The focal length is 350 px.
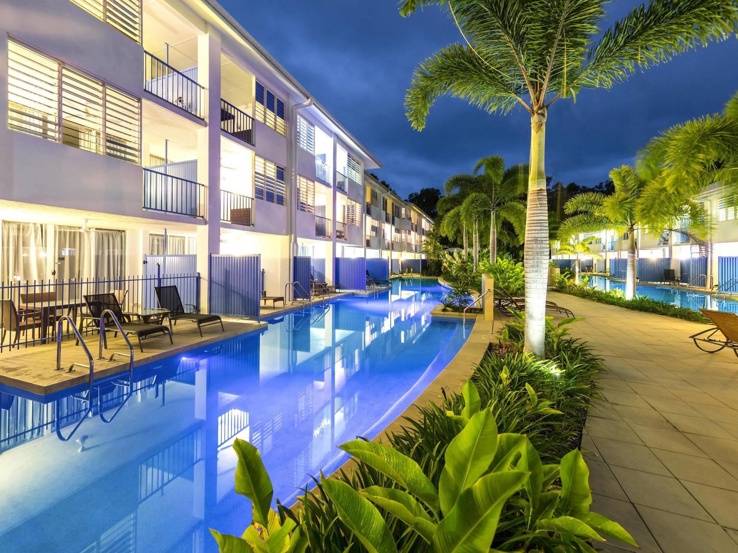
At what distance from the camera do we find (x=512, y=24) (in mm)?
5243

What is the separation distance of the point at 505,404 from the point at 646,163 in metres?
15.1

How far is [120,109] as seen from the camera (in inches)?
341

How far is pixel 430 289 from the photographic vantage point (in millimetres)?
25767

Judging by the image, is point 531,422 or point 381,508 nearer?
point 381,508

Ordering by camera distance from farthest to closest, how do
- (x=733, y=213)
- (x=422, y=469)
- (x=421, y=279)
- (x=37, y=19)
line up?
(x=421, y=279) → (x=733, y=213) → (x=37, y=19) → (x=422, y=469)

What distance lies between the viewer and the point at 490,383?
15.2ft

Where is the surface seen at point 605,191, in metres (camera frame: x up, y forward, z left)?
(13.86, 56.58, -38.36)

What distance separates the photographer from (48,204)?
7006 millimetres

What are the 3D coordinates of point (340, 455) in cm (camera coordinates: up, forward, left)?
(-204, 396, 33)

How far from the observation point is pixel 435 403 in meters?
4.13

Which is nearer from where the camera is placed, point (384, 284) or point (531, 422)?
point (531, 422)

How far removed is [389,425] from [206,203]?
393 inches

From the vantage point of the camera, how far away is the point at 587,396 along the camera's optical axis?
4.60 m

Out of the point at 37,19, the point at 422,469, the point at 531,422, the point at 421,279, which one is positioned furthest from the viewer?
the point at 421,279

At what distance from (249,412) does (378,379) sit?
8.12ft

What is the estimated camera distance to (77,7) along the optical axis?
24.3 feet

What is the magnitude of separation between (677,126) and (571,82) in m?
5.10

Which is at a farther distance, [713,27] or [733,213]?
[733,213]

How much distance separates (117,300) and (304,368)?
6327 mm

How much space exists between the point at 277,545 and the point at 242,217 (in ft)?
42.9

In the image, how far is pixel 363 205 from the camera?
25.8 metres

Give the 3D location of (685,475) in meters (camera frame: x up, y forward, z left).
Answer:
(-1.73, 3.03, -2.75)
